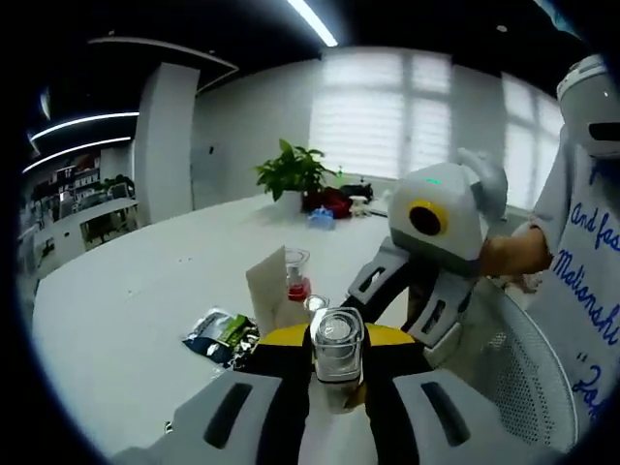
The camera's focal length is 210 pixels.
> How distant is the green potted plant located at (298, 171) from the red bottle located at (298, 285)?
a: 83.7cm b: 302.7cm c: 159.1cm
a: 83.7cm
